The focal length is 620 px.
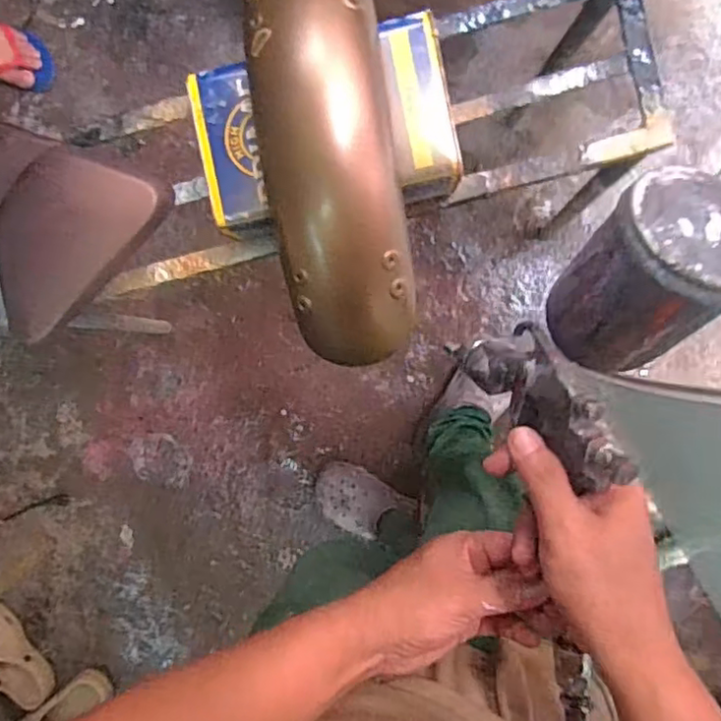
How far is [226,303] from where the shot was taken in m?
1.288

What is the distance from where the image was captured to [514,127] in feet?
3.804

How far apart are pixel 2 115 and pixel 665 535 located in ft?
4.968

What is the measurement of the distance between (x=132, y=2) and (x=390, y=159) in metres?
0.987

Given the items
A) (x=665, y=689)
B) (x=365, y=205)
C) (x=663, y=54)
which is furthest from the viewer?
(x=663, y=54)

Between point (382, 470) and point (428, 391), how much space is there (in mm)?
183

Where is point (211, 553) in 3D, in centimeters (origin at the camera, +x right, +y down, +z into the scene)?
(-32.0, 40.6, 130.4)

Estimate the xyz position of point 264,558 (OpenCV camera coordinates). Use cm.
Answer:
(-20.7, 40.8, 129.1)

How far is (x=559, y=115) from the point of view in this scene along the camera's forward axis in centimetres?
112.4

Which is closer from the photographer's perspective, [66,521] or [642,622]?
[642,622]

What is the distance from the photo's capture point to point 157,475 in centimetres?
130.2

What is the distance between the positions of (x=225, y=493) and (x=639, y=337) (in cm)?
109.0

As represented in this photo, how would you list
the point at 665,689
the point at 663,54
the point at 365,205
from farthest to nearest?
the point at 663,54 → the point at 365,205 → the point at 665,689

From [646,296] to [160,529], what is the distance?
1.203 m

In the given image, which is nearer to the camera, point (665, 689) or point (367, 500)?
point (665, 689)

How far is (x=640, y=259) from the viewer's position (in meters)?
0.317

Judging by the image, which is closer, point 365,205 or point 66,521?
point 365,205

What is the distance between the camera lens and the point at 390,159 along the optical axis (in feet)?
1.921

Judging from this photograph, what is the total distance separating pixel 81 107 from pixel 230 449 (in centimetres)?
80.0

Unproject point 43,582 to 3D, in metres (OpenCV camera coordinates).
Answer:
(-0.675, 0.469, 1.278)

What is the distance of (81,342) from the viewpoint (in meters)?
1.294

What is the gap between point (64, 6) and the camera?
1227 millimetres

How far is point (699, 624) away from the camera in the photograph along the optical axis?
124.3cm
